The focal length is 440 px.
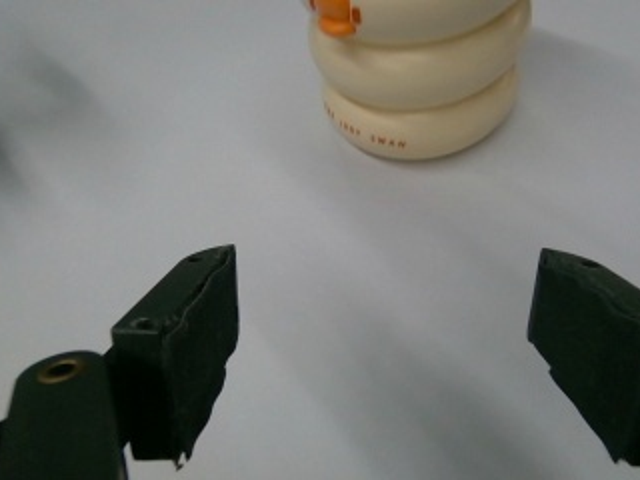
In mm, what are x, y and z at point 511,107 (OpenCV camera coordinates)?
(94, -66, 210)

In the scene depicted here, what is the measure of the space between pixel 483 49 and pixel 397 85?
0.04 m

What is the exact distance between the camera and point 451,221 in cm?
19.8

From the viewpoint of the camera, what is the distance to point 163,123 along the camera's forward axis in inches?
11.21

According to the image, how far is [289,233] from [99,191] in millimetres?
129

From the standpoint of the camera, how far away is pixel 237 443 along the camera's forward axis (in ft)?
0.55

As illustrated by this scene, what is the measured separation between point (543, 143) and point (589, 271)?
0.495 ft

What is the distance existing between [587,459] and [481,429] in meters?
0.03

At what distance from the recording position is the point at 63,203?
267 millimetres

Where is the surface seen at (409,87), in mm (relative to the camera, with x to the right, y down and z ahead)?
(37, -64, 180)

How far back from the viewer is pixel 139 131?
28.6 centimetres

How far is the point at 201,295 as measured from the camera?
0.08 metres

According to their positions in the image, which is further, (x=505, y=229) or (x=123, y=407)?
(x=505, y=229)

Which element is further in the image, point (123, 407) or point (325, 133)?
point (325, 133)

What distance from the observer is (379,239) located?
0.20 metres

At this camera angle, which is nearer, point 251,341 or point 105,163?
point 251,341

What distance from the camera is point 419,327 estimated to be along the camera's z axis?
175 mm
